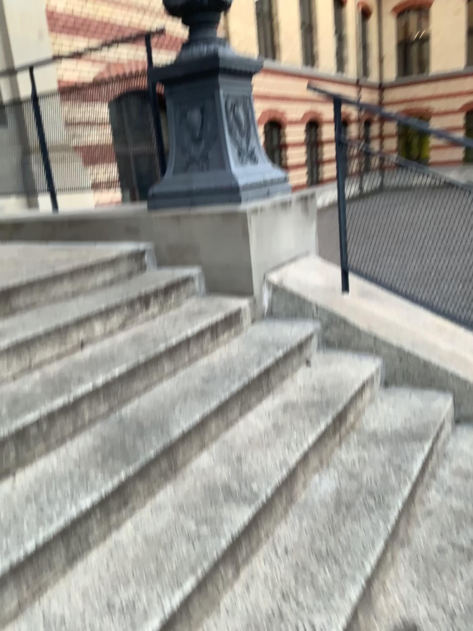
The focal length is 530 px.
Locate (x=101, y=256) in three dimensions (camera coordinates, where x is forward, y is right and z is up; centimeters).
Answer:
(269, -69, 27)

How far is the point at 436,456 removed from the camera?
2.21m

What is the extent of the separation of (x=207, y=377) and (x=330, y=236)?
1.46 metres

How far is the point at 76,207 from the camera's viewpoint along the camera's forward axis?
12.5ft

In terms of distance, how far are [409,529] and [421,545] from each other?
60 mm

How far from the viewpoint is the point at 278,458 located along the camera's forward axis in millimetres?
1728

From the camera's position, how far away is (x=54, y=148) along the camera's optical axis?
3811 mm

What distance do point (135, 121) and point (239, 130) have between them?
80cm

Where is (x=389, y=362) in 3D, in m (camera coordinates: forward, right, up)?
(2.57, 0.75, -0.26)

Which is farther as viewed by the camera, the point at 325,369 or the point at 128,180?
the point at 128,180

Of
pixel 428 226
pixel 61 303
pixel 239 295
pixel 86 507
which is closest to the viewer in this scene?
pixel 86 507

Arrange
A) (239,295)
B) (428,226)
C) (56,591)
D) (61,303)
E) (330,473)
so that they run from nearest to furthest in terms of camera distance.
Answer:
(56,591) → (330,473) → (61,303) → (428,226) → (239,295)

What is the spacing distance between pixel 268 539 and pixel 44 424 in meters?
0.79

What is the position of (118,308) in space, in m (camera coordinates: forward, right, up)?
(2.42, -0.54, 0.00)

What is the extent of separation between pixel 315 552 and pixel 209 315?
119 cm

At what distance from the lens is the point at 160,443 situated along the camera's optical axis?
1696 mm

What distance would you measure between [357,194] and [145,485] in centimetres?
179

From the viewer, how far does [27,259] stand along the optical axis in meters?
2.55

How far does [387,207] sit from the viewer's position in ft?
8.59

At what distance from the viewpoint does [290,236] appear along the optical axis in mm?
3051

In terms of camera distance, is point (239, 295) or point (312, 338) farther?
point (239, 295)

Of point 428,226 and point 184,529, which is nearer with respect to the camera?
point 184,529

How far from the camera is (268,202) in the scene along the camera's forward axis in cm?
280
